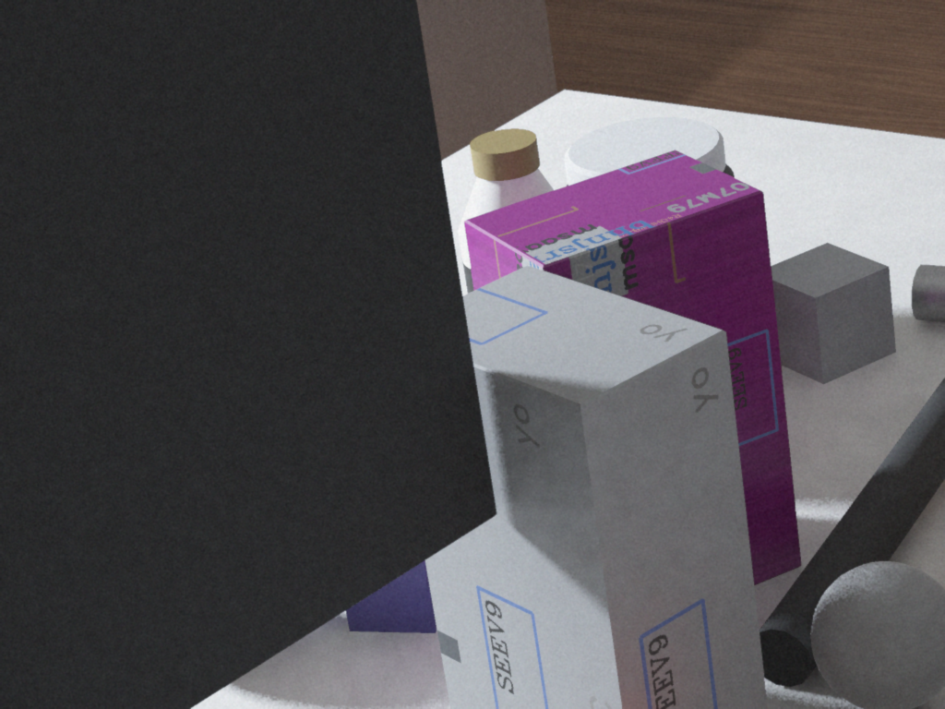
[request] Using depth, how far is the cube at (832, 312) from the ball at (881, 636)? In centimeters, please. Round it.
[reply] 29 cm
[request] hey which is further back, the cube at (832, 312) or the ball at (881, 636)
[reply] the cube
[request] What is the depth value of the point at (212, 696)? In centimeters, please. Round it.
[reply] 103 cm
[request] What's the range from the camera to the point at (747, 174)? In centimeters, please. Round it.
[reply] 144 cm
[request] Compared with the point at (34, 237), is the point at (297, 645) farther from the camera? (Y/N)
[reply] Y
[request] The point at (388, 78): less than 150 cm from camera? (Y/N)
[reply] Y
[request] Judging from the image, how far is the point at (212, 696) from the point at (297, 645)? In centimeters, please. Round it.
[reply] 4 cm
